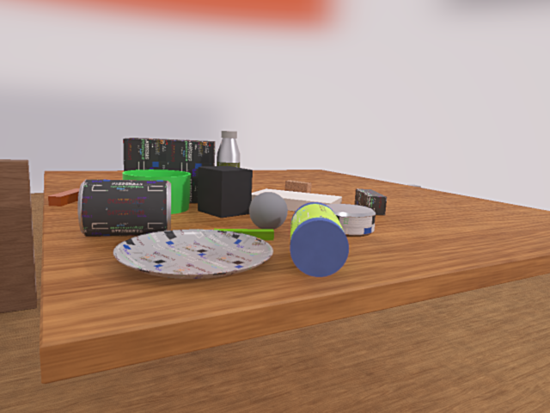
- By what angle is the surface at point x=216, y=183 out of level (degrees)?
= 90
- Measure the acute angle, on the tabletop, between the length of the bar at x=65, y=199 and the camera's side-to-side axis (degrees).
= 88
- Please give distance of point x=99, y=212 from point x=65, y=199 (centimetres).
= 27.7
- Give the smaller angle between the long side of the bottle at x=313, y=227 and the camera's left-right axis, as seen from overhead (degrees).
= 87
